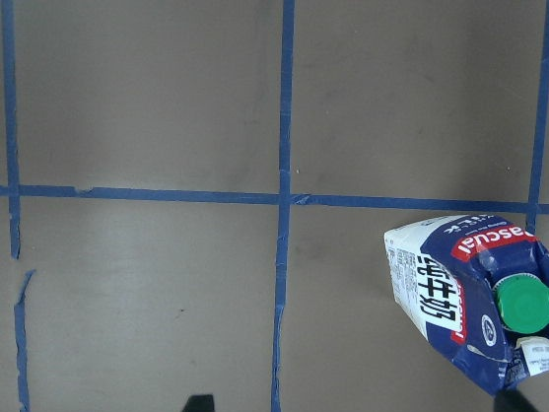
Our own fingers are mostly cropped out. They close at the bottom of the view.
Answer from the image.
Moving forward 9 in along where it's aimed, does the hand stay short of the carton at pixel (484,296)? No
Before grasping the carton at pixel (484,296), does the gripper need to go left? No
